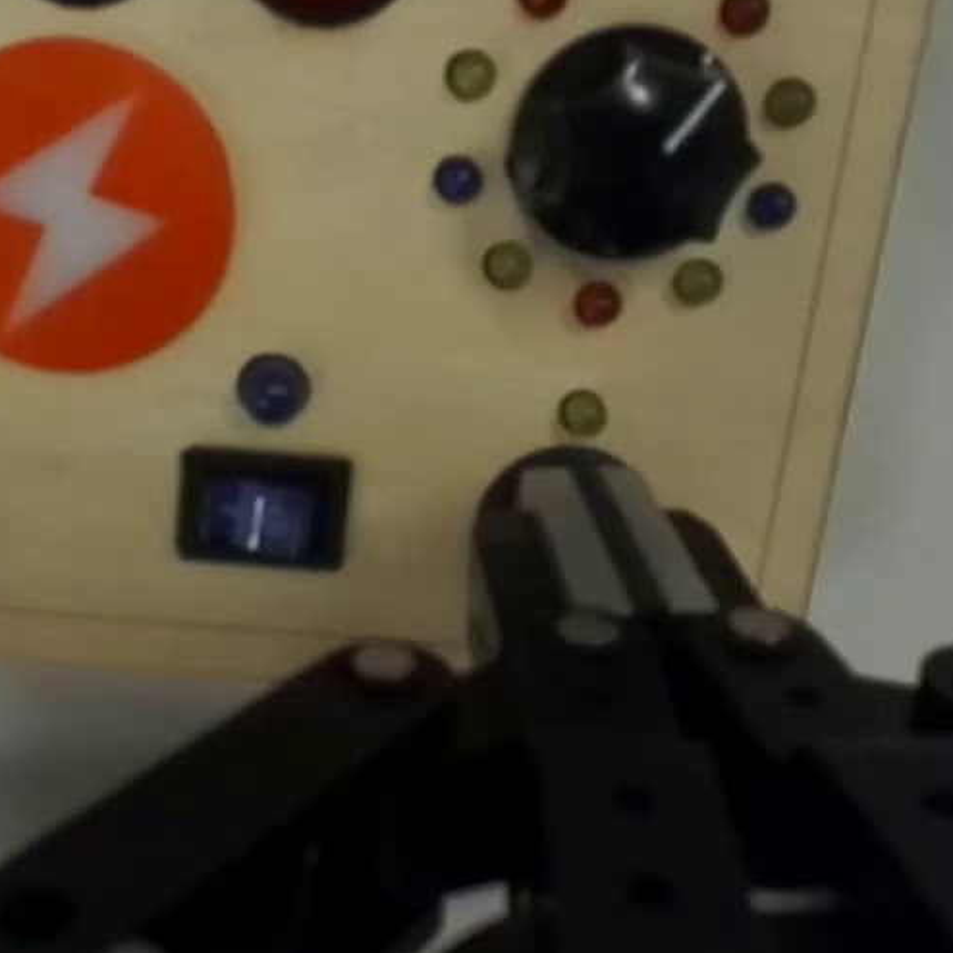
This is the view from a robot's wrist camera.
[request] To move the black knob toward the middle of the image, do I slide it right or left?
[reply] left
[request] If a level laser beam moves downward across the image from its top, which of the blue rocker switch or the black knob does it cross first?
[reply] the black knob
[request] Hauling the black knob over to the blue rocker switch, which side of the black knob is the leading side, left or right?
[reply] left
[request] Ignoring the half of the frame that the blue rocker switch is in, which half remains to look at, left or right?
[reply] right
